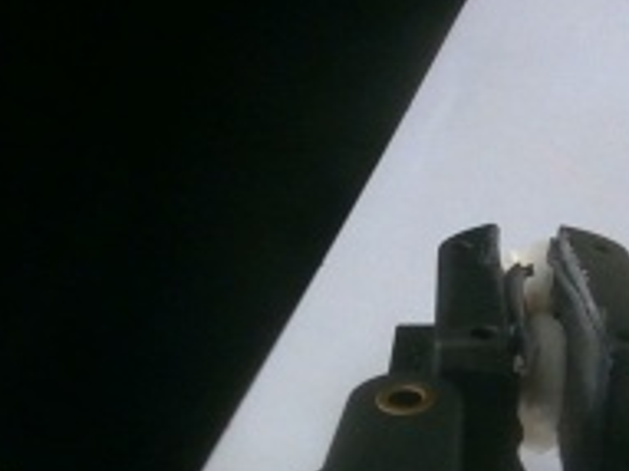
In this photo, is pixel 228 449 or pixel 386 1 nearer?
pixel 228 449

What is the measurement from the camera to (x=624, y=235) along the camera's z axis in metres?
0.267

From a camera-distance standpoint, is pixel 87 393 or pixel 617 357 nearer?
pixel 617 357

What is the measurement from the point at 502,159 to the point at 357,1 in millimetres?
570

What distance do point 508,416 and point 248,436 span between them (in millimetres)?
424

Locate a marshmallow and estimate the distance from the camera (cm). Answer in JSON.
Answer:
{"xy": [538, 350], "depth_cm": 10.0}

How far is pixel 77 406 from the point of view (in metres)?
0.923

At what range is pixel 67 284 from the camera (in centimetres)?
89.9

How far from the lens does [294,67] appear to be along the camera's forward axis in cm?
88.5

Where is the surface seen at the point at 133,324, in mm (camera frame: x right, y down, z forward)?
(-210, 107, 914)

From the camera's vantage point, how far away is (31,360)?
908 millimetres

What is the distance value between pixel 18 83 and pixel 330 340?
579 millimetres

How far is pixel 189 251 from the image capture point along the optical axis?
2.971 feet

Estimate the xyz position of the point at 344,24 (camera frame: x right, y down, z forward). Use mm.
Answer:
(39, -256, 885)

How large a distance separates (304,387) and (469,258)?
1.128 feet

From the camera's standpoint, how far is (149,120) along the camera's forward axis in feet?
2.882

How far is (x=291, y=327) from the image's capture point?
50.7 cm

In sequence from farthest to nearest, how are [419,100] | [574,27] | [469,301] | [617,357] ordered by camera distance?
[419,100], [574,27], [469,301], [617,357]
